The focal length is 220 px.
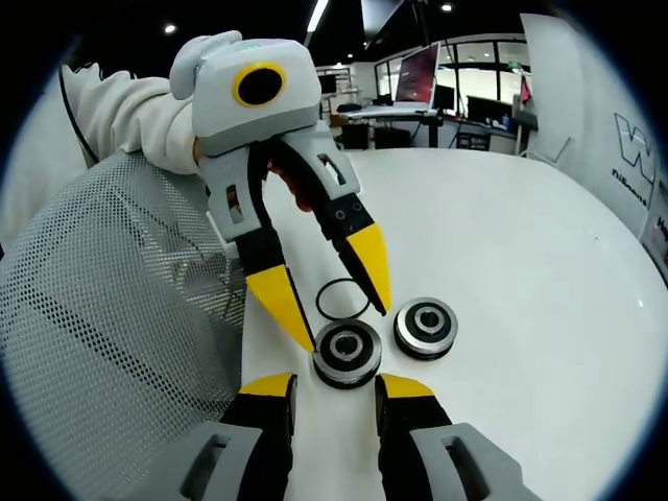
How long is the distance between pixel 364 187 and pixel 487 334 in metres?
0.274

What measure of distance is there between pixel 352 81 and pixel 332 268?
4.363 meters

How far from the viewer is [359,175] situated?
37.1 cm

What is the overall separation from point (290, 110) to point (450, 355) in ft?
0.600

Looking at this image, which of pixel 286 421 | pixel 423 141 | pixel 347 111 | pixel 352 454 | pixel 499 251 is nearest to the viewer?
pixel 286 421

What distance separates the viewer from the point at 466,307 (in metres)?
0.154

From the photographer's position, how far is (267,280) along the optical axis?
10.3cm

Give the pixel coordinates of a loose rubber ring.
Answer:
(317, 301)

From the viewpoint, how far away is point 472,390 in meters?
0.107

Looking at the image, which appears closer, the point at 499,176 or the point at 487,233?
the point at 487,233

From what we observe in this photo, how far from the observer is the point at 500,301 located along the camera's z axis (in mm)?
152

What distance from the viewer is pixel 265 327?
16.2 centimetres

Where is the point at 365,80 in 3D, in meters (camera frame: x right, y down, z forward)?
(0.535, -3.401, 2.955)

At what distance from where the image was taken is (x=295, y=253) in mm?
226

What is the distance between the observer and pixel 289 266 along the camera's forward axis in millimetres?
211

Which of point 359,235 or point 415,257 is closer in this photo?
point 359,235

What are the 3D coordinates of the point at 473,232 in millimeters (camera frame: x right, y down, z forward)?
(162, -41, 224)

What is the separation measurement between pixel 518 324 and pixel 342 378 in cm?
14.8
